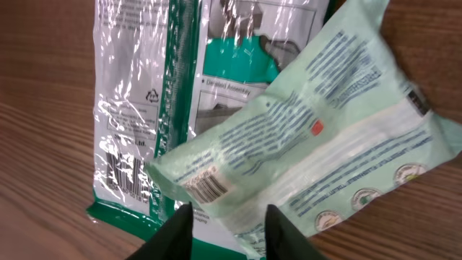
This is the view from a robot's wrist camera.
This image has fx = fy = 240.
Approaching the pale green plastic packet at pixel (341,133) to sweep it over to the black barcode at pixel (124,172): come at it from the left or right, in camera terms?
A) right B) left
=> A
Is less or more of the black barcode found on the photo's right half than on its left half?
A) more B) less
=> B
Shifting the gripper to the camera's right: is that moving closer to the pale green plastic packet at pixel (341,133)?
A) yes B) no
=> A
If a portrait-mode effect kept the foreground crisp and blurred the background, which of the black barcode or the pale green plastic packet at pixel (341,133) would end up sharper?
A) the black barcode B) the pale green plastic packet
=> B
Considering only the pale green plastic packet at pixel (341,133) and the black barcode, is the pale green plastic packet at pixel (341,133) in the background or the foreground?
A) the foreground B) the background
=> A
